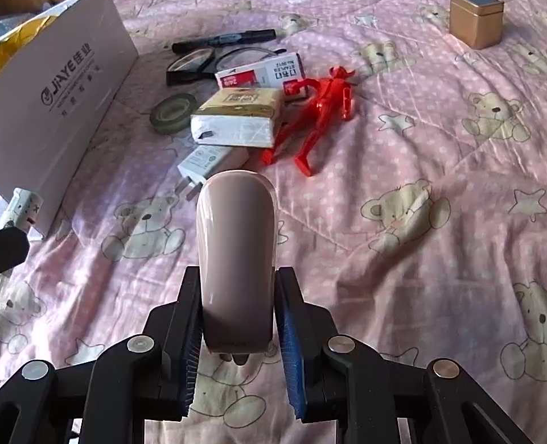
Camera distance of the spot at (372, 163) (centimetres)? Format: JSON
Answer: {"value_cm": 22.9}
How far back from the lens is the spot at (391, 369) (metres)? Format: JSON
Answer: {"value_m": 0.076}
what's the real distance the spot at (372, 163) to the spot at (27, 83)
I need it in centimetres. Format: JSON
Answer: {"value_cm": 28.4}
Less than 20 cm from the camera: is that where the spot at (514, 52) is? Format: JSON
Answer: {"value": false}
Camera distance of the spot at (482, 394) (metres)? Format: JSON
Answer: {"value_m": 0.060}
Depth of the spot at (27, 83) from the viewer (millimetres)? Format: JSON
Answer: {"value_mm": 225}
